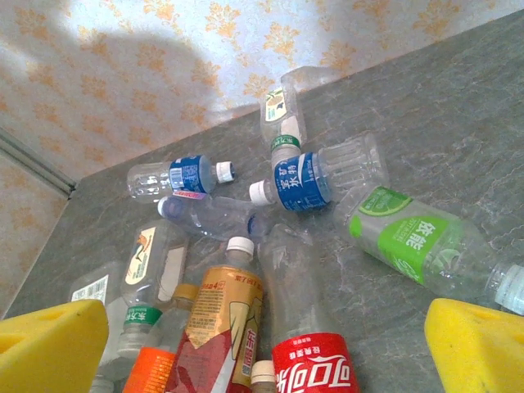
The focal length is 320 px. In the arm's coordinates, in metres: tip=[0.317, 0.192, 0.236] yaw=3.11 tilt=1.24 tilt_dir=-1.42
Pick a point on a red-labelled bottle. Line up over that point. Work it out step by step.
Red-labelled bottle: at (311, 363)
Spot straight below the gripper: below the image
Offset right in the image ≈ -0.046 m
Offset up in the image ≈ 0.028 m
Image right, in the arm's axes = (cos(yaw), sin(yaw)) = (cos(3.11), sin(3.11)) = (-1.000, 0.032)
Image up, in the arm's axes = (-sin(yaw), cos(yaw)) = (-0.032, -1.000)
Move = offset right · image right + offset up · image up = -0.046 · (-1.000, 0.032) + 0.028 · (-0.032, -1.000) = (0.045, -0.029) m
New position = tip + move = (0.317, 0.192) + (0.045, -0.029) = (0.362, 0.163) m
Distance to move = √(0.045² + (-0.029)²) = 0.054 m
Lined up to begin with (within 0.02 m)? 0.054 ≥ 0.02, so no
